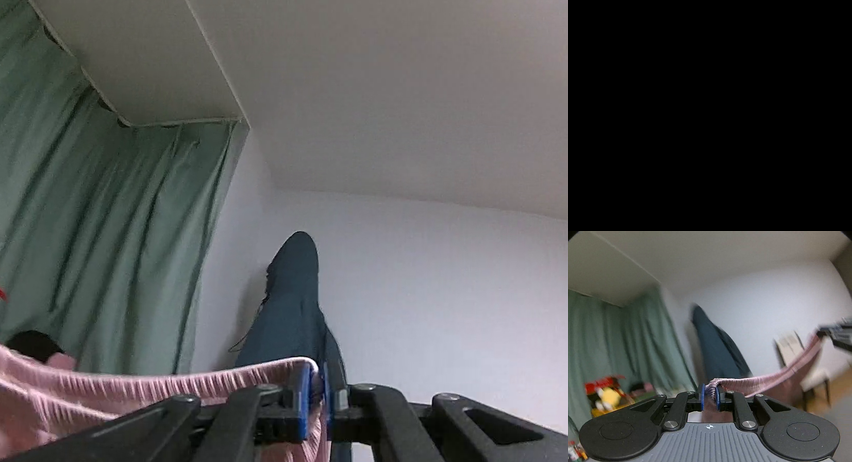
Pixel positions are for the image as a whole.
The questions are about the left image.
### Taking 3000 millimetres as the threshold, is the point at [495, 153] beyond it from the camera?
Nope

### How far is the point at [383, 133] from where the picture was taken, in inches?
Approximately 63.2 inches.

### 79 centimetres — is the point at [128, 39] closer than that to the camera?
Nope

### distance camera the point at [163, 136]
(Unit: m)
About 1.779 metres.

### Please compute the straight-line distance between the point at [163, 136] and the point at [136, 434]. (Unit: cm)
Roughly 186.2 centimetres.

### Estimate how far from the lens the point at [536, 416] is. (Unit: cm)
Its depth is about 112.0 centimetres.

